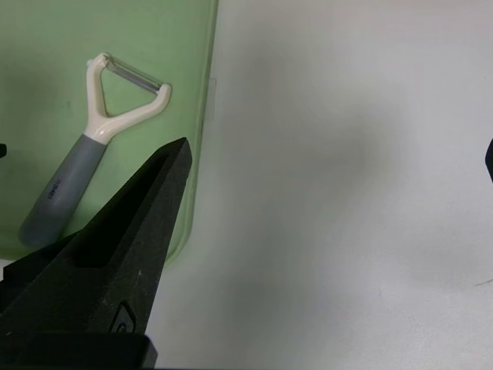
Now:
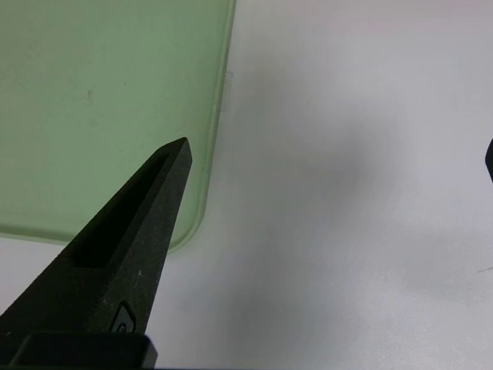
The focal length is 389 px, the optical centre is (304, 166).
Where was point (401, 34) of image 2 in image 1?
[391, 36]
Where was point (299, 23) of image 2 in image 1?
[284, 25]
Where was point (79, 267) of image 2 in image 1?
on the gripper
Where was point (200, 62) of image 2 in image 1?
[182, 68]
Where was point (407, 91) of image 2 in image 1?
[398, 96]
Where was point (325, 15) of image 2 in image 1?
[312, 16]
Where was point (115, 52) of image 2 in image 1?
[94, 59]
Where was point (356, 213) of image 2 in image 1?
[346, 225]
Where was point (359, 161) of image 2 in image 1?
[348, 171]
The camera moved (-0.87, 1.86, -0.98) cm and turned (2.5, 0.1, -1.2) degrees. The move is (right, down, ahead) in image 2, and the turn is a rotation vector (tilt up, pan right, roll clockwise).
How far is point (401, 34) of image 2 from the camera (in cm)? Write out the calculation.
Same point in image 1: (391, 36)
Lens distortion: small
With the camera's turn undone = (391, 36) rotated by (-2.5, -0.1, 1.2) degrees = (392, 56)
Shift in y = 56 - 34 = 22 px
Pixels from centre = 56 - 166 = -110 px
Depth = (focal length * move down - pixels from centre * move ahead) / shift = (389 * 1.86 - (-110) * (-0.98)) / 22 = (723.54 - 107.8) / 22 = 615.74 / 22 = 28.0 cm
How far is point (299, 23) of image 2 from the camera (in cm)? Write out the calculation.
Same point in image 1: (284, 25)
Lens distortion: small
With the camera's turn undone = (284, 25) rotated by (-2.5, -0.1, 1.2) degrees = (286, 44)
Shift in y = 44 - 23 = 21 px
Pixels from centre = 44 - 166 = -122 px
Depth = (focal length * move down - pixels from centre * move ahead) / shift = (389 * 1.86 - (-122) * (-0.98)) / 21 = (723.54 - 119.56) / 21 = 603.98 / 21 = 28.8 cm
